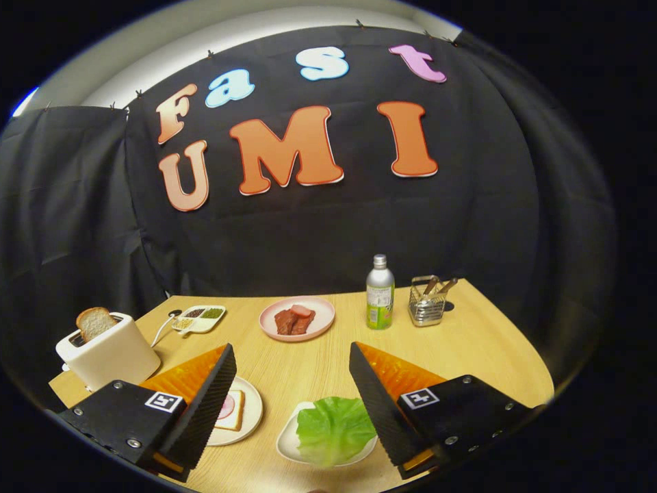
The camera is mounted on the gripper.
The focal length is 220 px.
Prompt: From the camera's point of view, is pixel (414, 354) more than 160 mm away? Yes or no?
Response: yes

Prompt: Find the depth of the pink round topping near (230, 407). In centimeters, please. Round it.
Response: about 24 cm

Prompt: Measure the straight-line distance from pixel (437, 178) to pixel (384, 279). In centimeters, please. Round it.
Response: about 49 cm

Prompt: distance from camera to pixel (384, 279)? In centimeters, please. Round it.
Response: about 46 cm

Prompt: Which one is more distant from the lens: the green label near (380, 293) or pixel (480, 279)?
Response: pixel (480, 279)

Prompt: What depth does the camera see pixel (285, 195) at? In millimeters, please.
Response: about 748 mm

